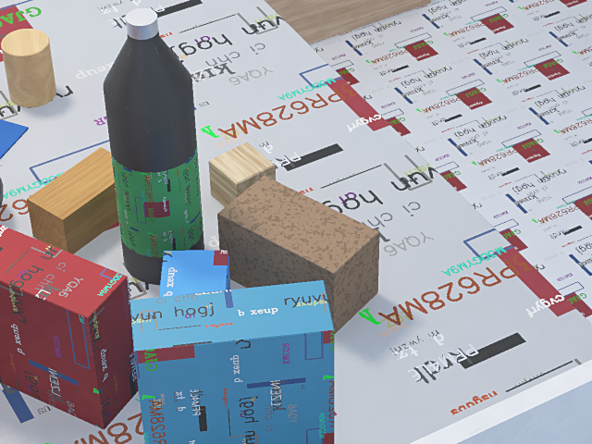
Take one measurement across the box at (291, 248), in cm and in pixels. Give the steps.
Real span ≈ 18.5 cm
Edges: (219, 212), (377, 292)
Span in pixels = √((377 − 219)² + (292 − 212)²) = 177 px
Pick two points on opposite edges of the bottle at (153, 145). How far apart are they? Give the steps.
Real span ≈ 8.6 cm
Edges: (111, 150), (196, 140)
Span in pixels = √((196 − 111)² + (150 − 140)²) = 86 px
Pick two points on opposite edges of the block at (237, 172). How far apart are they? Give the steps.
Real span ≈ 7.3 cm
Edges: (210, 187), (265, 157)
Span in pixels = √((265 − 210)² + (187 − 157)²) = 63 px
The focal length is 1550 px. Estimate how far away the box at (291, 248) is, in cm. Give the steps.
Depth = focal length × real span / span in pixels = 1550 × 18.5 / 177 = 162.0 cm
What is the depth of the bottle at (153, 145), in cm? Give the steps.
Depth = focal length × real span / span in pixels = 1550 × 8.6 / 86 = 155.0 cm
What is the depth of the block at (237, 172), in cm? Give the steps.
Depth = focal length × real span / span in pixels = 1550 × 7.3 / 63 = 179.6 cm
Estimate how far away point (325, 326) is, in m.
1.30
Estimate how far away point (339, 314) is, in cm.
157.8
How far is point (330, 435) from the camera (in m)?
1.38
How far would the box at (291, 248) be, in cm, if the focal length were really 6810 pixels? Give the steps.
Depth = focal length × real span / span in pixels = 6810 × 18.5 / 177 = 711.8 cm
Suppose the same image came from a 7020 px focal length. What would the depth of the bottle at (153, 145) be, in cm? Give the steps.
Depth = focal length × real span / span in pixels = 7020 × 8.6 / 86 = 702.0 cm
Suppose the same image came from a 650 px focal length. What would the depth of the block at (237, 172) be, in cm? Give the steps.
Depth = focal length × real span / span in pixels = 650 × 7.3 / 63 = 75.3 cm
